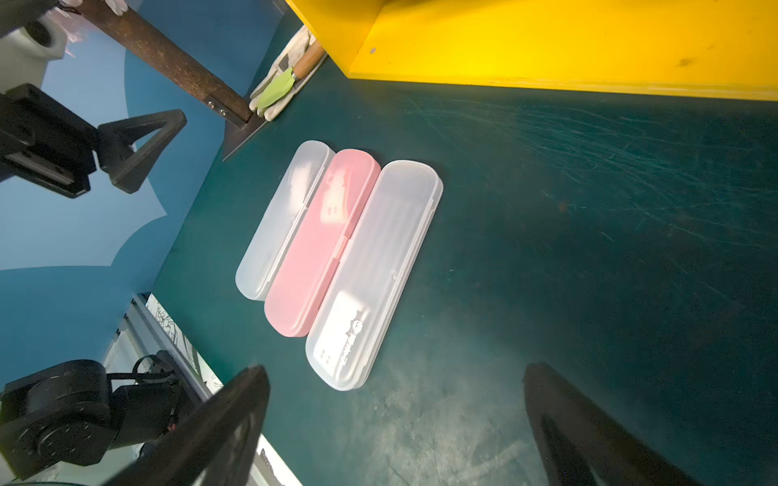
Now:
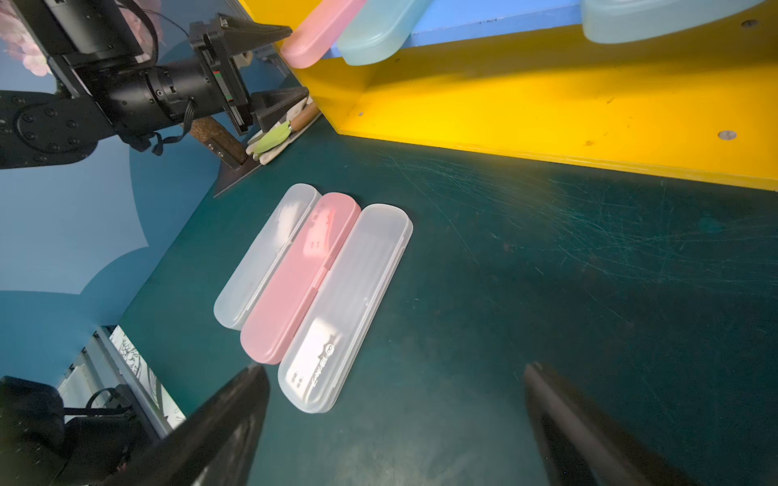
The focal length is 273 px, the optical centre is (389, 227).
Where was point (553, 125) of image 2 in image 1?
[629, 41]
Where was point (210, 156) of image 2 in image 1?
[213, 116]
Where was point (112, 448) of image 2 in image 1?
[161, 411]
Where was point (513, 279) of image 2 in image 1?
[572, 247]
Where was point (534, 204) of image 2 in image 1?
[600, 150]
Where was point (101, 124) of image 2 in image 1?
moved
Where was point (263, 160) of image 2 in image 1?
[268, 116]
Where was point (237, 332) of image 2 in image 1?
[261, 303]
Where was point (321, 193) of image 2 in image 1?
[334, 151]
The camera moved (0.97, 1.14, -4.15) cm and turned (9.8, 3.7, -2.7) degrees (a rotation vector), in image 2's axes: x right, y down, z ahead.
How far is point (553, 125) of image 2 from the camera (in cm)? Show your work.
Same point in image 1: (629, 41)
Lens distortion: small, but non-square pixels can throw off triangulation
Depth ~ 30.3 cm
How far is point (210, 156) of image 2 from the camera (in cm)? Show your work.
Same point in image 1: (213, 116)
Lens distortion: small
Corrected for the turn = (213, 116) rotated by (-9.8, -3.7, 2.7) degrees = (202, 156)
Shift in x = 202 - 210 = -8 px, too small to triangulate
Depth ~ 63.4 cm
